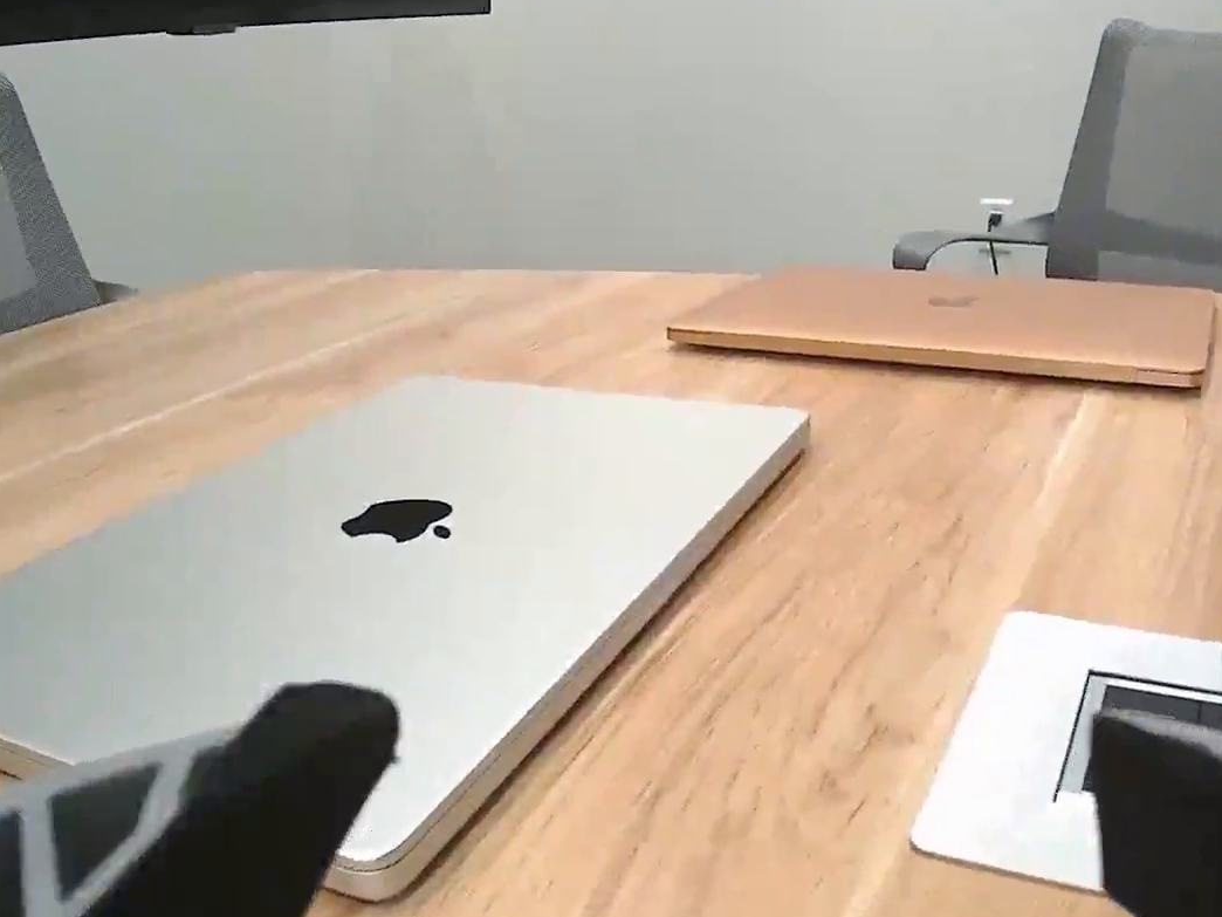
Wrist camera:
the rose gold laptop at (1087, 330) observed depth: 0.626 m
